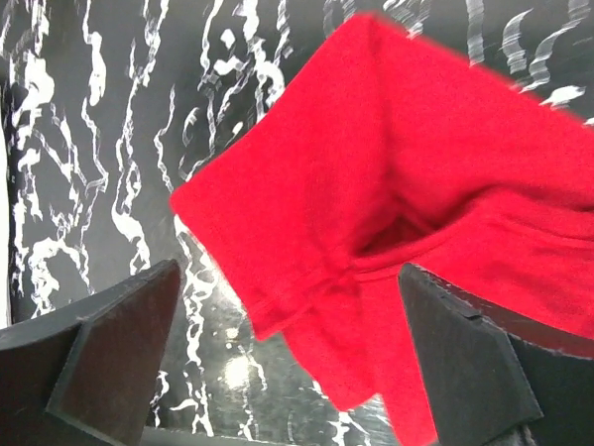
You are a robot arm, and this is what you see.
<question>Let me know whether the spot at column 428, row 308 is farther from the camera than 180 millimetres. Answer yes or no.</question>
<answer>No.</answer>
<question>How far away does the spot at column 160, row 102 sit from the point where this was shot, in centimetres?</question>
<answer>Around 30.6 centimetres.</answer>
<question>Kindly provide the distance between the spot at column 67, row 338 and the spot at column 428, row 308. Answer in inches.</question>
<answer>Around 3.9 inches.</answer>
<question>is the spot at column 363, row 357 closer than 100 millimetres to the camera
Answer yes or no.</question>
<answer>No.</answer>
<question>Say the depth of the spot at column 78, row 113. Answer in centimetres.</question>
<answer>Around 31.4 centimetres.</answer>
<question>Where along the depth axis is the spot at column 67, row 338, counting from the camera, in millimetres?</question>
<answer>Around 77 millimetres.</answer>
